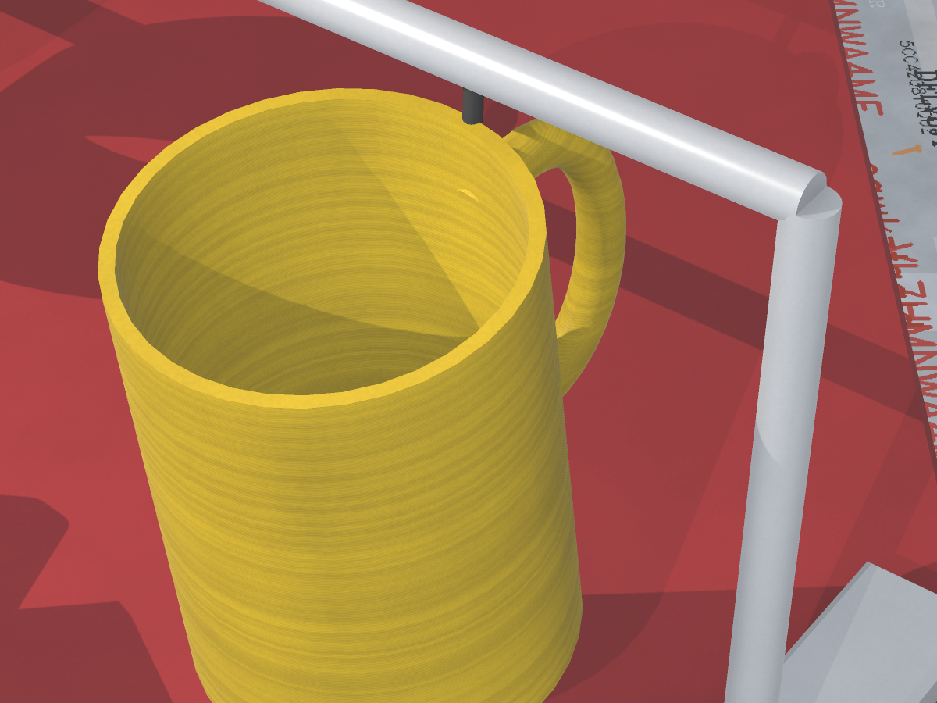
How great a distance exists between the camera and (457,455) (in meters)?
0.532

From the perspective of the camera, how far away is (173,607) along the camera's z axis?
67.5cm

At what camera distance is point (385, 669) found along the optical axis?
56.6 cm

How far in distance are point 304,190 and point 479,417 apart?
74 mm

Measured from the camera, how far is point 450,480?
53.5 cm

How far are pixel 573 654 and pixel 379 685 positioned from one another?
0.345 feet

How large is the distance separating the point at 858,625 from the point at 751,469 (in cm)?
11.2

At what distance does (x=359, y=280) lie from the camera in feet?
1.968

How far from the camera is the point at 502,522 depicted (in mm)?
553

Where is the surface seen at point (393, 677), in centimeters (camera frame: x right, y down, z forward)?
(-1.4, 6.1, 56.8)

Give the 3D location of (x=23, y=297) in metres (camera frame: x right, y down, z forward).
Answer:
(-0.110, -0.013, 0.757)

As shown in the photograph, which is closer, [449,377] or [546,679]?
[449,377]

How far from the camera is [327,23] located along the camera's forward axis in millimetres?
560

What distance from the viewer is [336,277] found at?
599mm

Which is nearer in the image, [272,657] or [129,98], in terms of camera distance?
[272,657]

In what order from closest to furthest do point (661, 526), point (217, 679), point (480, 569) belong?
point (480, 569)
point (217, 679)
point (661, 526)

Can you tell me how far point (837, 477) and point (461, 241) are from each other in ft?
0.543
